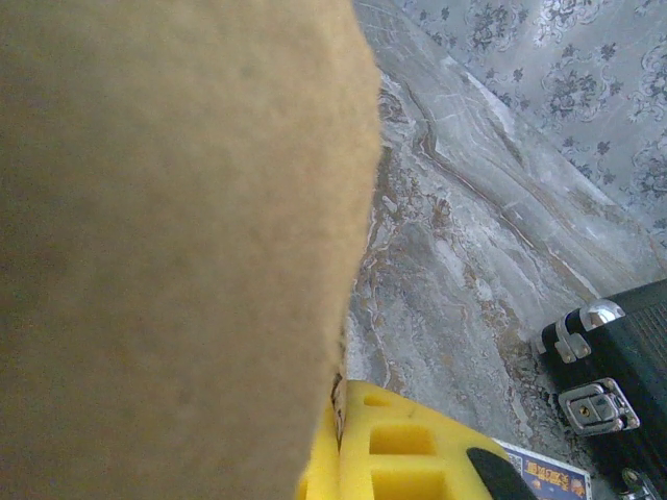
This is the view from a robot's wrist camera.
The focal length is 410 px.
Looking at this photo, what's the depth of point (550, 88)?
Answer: 41.1 centimetres, roughly.
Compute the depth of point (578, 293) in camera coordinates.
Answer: About 31.1 centimetres from the camera.
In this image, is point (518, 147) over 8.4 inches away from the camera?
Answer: yes
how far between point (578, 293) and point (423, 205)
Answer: It comes to 13.6 centimetres.
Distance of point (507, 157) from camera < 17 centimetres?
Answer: no
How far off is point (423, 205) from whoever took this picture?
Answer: Depth: 32.2 centimetres.
